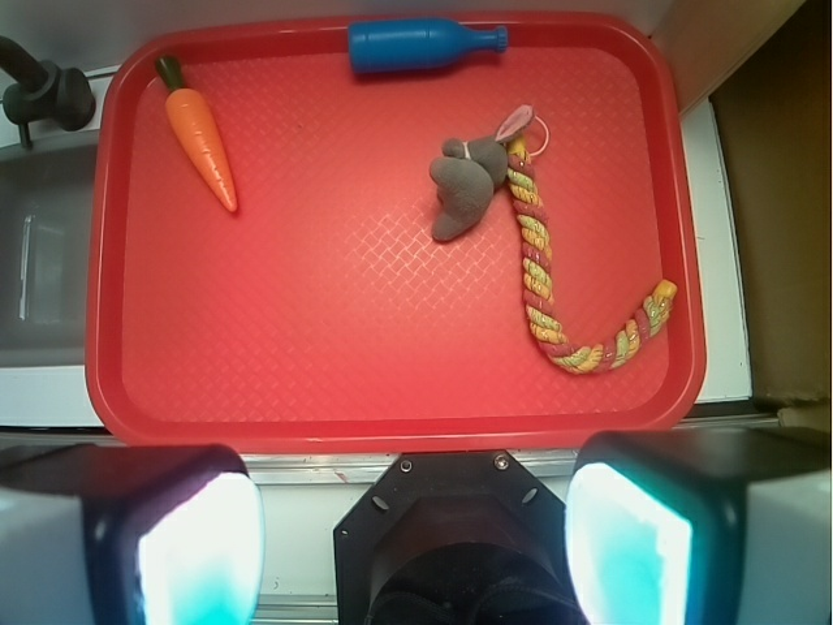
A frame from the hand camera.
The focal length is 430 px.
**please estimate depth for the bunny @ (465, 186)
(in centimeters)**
25 centimeters

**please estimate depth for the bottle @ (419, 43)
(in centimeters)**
28 centimeters

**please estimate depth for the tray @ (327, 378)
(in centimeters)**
29 centimeters

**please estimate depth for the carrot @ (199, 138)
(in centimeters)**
29 centimeters

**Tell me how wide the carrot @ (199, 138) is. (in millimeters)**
27 millimeters

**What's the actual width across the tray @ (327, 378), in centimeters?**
26 centimeters

